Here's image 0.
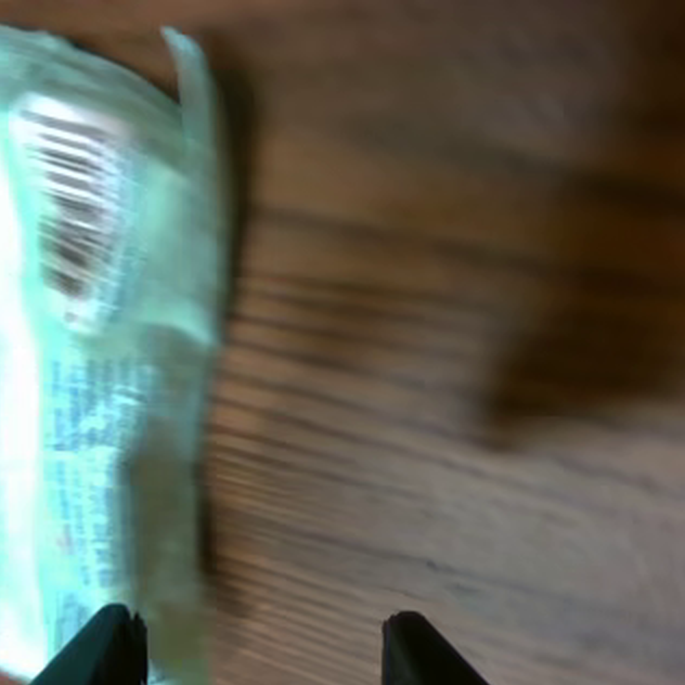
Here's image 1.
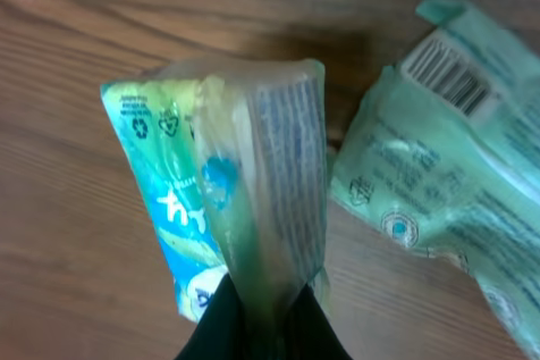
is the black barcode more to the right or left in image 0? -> Left.
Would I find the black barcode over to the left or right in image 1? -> Right.
